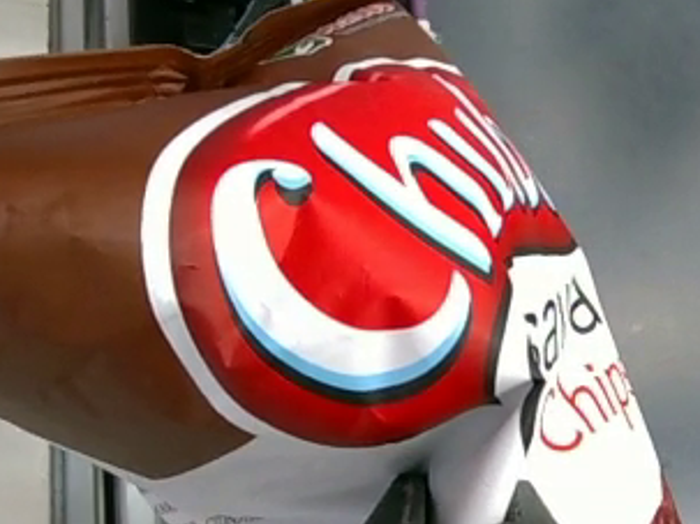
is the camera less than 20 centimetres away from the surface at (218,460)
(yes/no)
yes
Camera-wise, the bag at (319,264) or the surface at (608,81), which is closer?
The bag at (319,264) is the nearer one.
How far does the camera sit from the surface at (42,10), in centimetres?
The camera is 41.1 centimetres from the surface at (42,10).
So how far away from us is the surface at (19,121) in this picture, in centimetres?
About 13.8 centimetres from the camera.
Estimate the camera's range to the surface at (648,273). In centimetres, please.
I'd estimate 43.9 centimetres.
